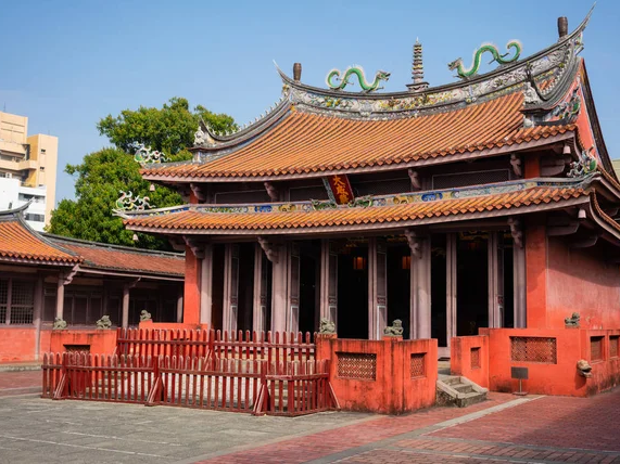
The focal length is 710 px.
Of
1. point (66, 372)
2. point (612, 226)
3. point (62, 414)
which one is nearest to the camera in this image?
point (62, 414)

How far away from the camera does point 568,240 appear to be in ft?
57.1

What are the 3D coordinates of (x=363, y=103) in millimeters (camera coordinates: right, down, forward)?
(1821, -4404, 24355)

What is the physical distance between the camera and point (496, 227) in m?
17.1

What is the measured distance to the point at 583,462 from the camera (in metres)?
7.99

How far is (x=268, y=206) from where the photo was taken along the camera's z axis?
68.6ft

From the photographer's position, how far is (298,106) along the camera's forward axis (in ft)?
83.7

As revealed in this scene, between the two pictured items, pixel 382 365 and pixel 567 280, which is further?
pixel 567 280

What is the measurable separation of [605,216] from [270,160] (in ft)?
31.7

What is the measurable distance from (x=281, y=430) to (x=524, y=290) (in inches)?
334

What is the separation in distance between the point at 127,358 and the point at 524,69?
14.3 m

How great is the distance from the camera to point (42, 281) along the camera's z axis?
79.4ft

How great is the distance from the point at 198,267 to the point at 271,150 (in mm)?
4600

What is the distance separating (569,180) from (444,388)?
5.65m

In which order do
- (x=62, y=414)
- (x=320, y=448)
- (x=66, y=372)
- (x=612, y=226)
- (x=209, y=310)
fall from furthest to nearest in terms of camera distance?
(x=209, y=310) → (x=612, y=226) → (x=66, y=372) → (x=62, y=414) → (x=320, y=448)

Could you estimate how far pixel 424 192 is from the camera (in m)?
18.4

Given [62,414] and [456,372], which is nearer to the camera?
[62,414]

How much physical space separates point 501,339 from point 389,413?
446 cm

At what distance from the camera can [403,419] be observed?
11434 mm

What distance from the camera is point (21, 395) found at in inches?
573

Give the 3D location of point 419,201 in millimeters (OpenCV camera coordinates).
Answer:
(2841, -802, 18431)

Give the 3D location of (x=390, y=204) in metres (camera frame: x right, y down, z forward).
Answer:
(2.15, -0.74, 19.03)
